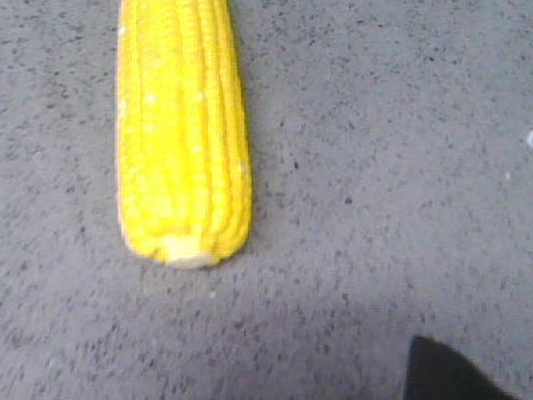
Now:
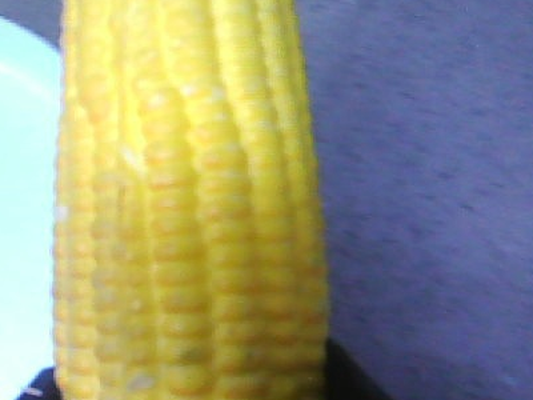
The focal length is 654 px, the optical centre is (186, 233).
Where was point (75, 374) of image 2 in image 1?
moved
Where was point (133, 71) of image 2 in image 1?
moved
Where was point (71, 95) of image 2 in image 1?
moved
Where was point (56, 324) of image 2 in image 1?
moved
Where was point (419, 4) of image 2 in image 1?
out of view
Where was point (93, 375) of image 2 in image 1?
moved
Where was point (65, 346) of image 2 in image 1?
moved
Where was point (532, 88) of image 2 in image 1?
out of view
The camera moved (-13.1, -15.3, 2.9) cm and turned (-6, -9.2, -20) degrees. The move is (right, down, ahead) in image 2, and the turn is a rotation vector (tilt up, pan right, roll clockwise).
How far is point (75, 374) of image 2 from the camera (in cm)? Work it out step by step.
Same point in image 1: it moved, so can't triangulate
Depth by eye ≈ 9.5 cm
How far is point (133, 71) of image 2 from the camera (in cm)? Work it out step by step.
Same point in image 1: it moved, so can't triangulate
Depth by eye ≈ 9.5 cm
